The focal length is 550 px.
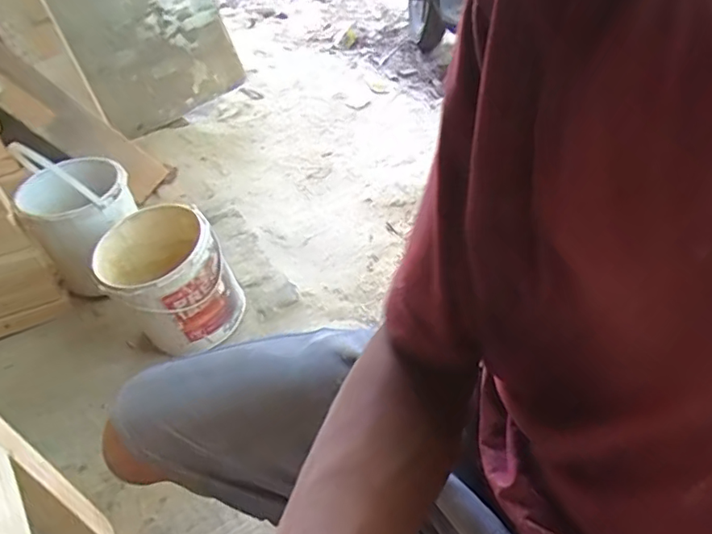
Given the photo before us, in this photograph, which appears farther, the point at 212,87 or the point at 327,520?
the point at 212,87

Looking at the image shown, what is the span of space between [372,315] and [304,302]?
12.8 centimetres

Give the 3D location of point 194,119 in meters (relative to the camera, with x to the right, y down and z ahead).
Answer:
(-0.416, -0.382, 1.483)

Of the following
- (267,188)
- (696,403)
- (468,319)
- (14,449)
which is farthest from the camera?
(267,188)

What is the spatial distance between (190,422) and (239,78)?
1316mm

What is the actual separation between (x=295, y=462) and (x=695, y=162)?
1.248 ft

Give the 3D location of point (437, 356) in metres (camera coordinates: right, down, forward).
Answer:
(0.046, 0.051, 0.312)

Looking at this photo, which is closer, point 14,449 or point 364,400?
point 364,400

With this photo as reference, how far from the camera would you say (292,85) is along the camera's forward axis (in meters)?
1.728

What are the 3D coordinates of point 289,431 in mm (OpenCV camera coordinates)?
(-55, 137, 469)

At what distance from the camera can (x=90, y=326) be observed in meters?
1.051

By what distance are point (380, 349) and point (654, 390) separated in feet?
0.491

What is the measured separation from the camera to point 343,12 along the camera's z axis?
2513 mm

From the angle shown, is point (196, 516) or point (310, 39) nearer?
point (196, 516)

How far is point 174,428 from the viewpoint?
0.483 m

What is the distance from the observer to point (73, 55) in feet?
3.726

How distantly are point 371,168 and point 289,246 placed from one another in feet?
1.285

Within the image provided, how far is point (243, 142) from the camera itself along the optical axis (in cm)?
146.3

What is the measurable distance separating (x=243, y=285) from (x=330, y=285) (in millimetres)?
159

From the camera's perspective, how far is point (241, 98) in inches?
62.72

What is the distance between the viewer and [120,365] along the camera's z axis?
3.314ft

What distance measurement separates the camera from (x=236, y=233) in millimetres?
1143

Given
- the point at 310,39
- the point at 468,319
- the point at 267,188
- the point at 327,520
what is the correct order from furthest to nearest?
the point at 310,39 → the point at 267,188 → the point at 468,319 → the point at 327,520
